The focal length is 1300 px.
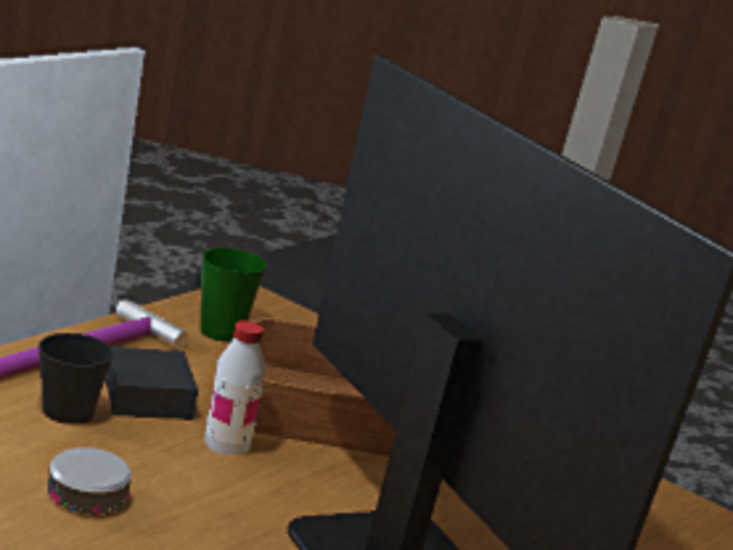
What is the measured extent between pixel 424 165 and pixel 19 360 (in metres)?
0.563

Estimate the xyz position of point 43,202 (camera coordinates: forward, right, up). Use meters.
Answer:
(1.950, -0.487, 0.114)

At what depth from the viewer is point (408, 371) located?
50.58 inches

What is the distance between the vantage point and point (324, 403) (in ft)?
4.952

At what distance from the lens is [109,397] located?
4.972ft

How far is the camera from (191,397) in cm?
150.3

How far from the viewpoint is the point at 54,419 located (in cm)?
144.0

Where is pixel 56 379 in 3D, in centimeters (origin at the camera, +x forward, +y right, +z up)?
(141.3, -34.1, -11.4)

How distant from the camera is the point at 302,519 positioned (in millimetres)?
1346

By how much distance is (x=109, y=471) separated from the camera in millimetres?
1300

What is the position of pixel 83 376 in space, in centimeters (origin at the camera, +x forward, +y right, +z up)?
(141.2, -31.1, -11.1)

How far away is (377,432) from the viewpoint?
152.5cm

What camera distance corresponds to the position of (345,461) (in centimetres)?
150.4
